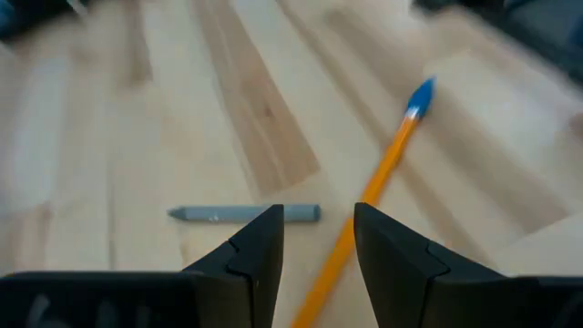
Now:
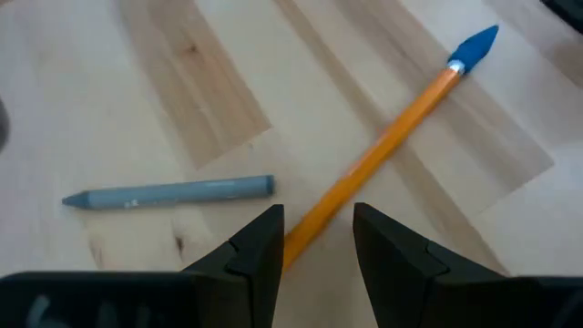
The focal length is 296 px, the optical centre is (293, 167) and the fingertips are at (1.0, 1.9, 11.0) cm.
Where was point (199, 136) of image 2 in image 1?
[268, 174]
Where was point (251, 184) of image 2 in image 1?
[302, 210]
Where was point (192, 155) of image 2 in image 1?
[261, 188]
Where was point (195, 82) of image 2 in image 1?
[268, 137]
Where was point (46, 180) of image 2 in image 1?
[158, 198]
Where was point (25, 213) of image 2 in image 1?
[142, 219]
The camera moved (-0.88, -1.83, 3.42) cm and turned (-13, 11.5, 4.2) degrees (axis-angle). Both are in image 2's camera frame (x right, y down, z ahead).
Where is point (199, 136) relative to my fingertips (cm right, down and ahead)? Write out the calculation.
Same point in image 1: (268, 174)
Lens distortion: small
Without the rotation = (268, 174) rotated by (13, -11.5, -4.2) degrees = (203, 109)
Shift in y = 109 - 136 = -27 px
Pixels from centre = 109 - 167 = -58 px
Depth = (focal length · move down - pixels from centre · move ahead) / shift = (296 · (-1.83) - (-58) · 3.42) / (-27) = (-541.68 - (-198.36)) / (-27) = -343.32 / (-27) = 12.7 cm
Right of the camera = (x - centre x) · depth / focal length = (199 - 293) · 12.7 / 296 = -4.0 cm
Down from the camera = (y - centre y) · depth / focal length = (136 - 167) · 12.7 / 296 = -1.3 cm
Offset = (right, down, depth) - fingertips = (-4.0, -1.3, 12.7) - (1.0, 1.9, 11.0) = (-5.0, -3.2, 1.7) cm
Would closing now pinch that exact spot? no
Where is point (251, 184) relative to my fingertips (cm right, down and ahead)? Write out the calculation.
Same point in image 1: (302, 210)
Lens distortion: small
Without the rotation = (302, 210) rotated by (13, -11.5, -4.2) degrees = (243, 144)
Shift in y = 144 - 184 = -40 px
Pixels from centre = 144 - 167 = -23 px
Depth = (focal length · move down - pixels from centre · move ahead) / shift = (296 · (-1.83) - (-23) · 3.42) / (-40) = (-541.68 - (-78.66)) / (-40) = -463.02 / (-40) = 11.6 cm
Right of the camera = (x - centre x) · depth / focal length = (251 - 293) · 11.6 / 296 = -1.6 cm
Down from the camera = (y - centre y) · depth / focal length = (184 - 167) · 11.6 / 296 = 0.7 cm
Offset = (right, down, depth) - fingertips = (-1.6, 0.7, 11.6) - (1.0, 1.9, 11.0) = (-2.6, -1.2, 0.6) cm
Would closing now pinch that exact spot? maybe
